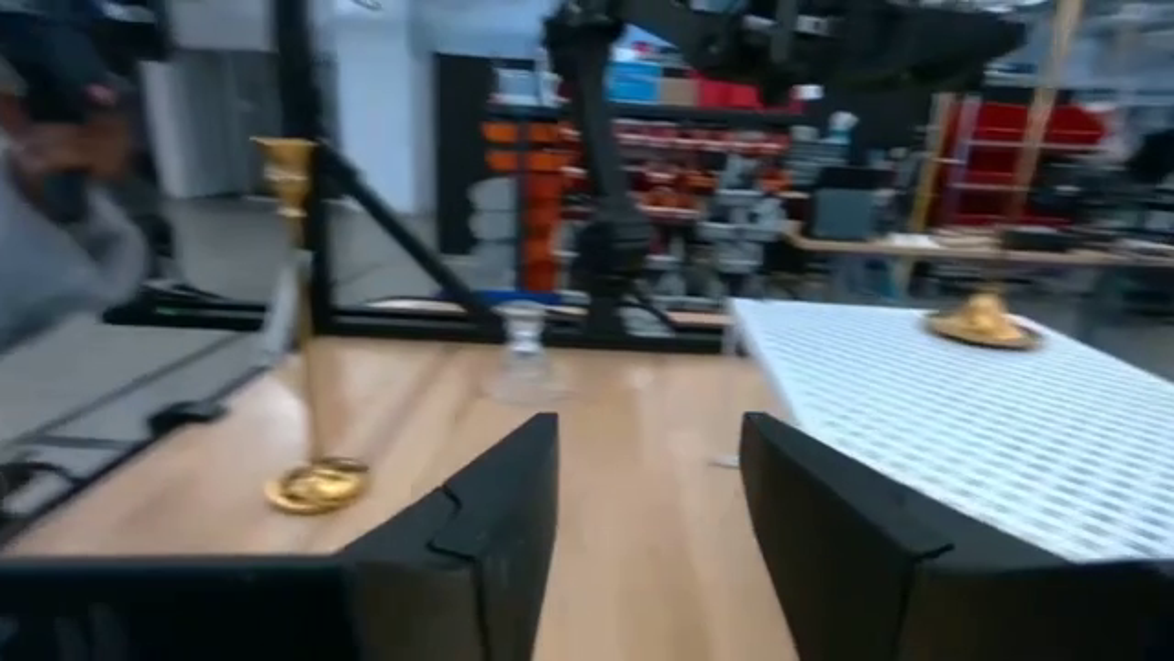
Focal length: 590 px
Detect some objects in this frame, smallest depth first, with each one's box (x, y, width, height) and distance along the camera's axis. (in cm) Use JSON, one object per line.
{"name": "white perforated board", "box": [730, 299, 444, 263], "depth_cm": 24.2}
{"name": "gold metal dish", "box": [926, 292, 116, 59], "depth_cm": 37.5}
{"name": "wooden workbench", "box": [7, 340, 789, 321], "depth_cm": 37.6}
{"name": "gold metal dish", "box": [264, 457, 105, 59], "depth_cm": 41.6}
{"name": "gold candlestick", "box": [255, 138, 114, 376], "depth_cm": 41.8}
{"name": "clear glass candle holder", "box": [486, 301, 83, 105], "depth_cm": 60.3}
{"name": "wooden workbench", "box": [783, 222, 391, 46], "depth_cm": 218.8}

